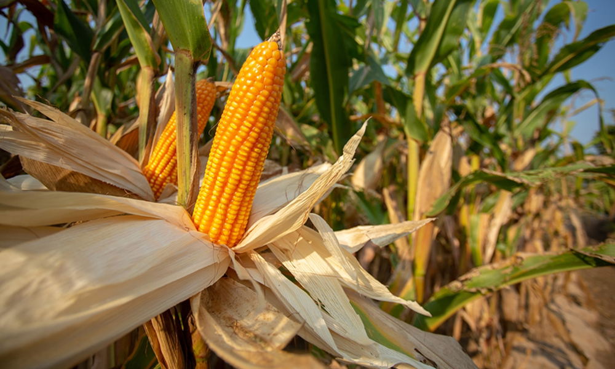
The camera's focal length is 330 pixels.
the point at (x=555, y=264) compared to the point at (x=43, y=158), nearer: the point at (x=43, y=158)
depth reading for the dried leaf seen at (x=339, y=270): 30 centimeters
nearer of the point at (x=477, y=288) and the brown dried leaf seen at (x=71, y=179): the brown dried leaf seen at (x=71, y=179)
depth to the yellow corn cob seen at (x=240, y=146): 26 centimeters
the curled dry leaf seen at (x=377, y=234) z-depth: 34 centimeters
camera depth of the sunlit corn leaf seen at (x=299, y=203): 26 centimeters
